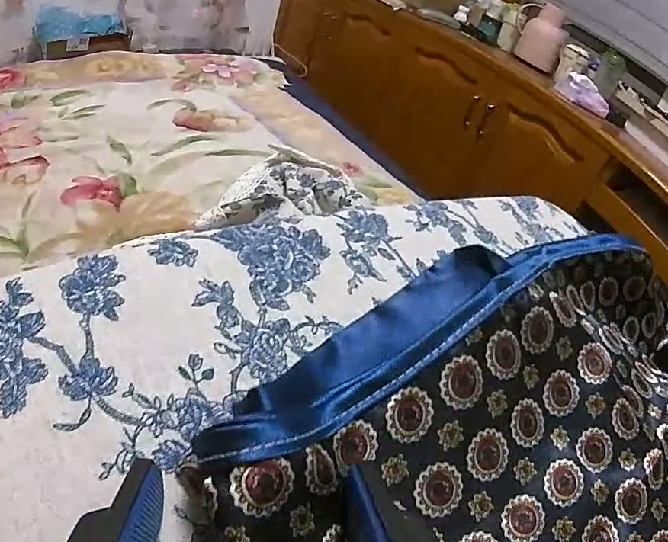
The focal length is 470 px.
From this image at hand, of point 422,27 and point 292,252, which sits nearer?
point 292,252

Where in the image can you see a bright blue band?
(419, 333)

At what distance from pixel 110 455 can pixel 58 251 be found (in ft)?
1.479

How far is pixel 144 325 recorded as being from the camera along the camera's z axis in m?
0.148

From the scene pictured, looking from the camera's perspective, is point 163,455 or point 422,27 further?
point 422,27

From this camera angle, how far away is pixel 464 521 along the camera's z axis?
125 mm

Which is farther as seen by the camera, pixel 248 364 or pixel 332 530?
pixel 248 364

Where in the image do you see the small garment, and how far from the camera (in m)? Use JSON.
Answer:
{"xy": [532, 456], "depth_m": 0.146}

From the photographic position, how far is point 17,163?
0.613 m

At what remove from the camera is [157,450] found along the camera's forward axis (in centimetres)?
11.8

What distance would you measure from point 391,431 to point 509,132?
4.240ft

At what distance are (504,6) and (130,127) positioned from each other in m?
1.384

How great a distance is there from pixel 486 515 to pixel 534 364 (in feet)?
0.190

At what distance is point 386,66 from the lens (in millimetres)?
1518

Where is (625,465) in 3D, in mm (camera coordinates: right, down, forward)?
(120, 68, 150)

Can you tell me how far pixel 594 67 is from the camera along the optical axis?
49.95 inches

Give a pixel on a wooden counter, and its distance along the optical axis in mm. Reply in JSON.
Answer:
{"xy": [494, 97], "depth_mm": 1245}

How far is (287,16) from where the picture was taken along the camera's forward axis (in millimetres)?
1841

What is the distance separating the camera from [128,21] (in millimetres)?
1484

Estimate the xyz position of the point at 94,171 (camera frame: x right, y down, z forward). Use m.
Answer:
(-0.350, -0.163, 0.638)
